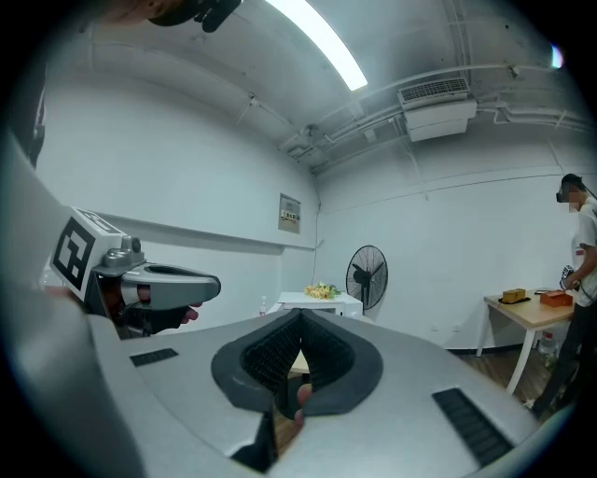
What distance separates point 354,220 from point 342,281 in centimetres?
96.7

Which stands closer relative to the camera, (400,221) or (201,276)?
(201,276)

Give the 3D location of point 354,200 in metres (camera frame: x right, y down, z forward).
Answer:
(0.884, -0.624, 2.159)

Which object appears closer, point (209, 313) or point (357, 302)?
point (357, 302)

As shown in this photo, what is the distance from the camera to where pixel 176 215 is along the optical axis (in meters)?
0.994

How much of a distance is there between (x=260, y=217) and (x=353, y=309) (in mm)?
1420

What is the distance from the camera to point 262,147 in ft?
5.811

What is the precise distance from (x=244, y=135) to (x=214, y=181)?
0.836 m

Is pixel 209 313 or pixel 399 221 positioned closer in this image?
pixel 209 313

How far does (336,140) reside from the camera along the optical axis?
6.193 ft

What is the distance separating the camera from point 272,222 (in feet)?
5.999

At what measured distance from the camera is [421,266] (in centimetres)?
142.1

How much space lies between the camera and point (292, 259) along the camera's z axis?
2.115 m

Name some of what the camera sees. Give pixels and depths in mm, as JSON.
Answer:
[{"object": "microwave", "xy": [317, 301], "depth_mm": 728}]

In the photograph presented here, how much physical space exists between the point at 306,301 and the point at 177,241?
1.293 metres

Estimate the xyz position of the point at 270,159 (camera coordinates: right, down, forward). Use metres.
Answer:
(-0.432, -1.165, 1.879)

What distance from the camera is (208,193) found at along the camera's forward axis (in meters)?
1.226

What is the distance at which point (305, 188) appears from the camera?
7.978 ft
